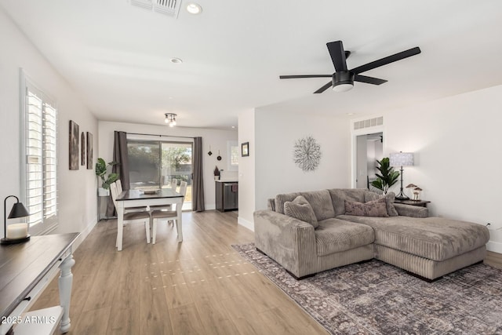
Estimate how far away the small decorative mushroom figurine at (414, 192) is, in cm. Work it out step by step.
Endpoints: (410, 183), (418, 200)
Physical span ≈ 36.3 cm
Span in pixels = √((418 - 410)² + (200 - 183)²) = 19 px
Focal length ≈ 240 px
Distance = focal length · physical span / span in pixels = 240 · 36.3 / 19 = 458.5 cm
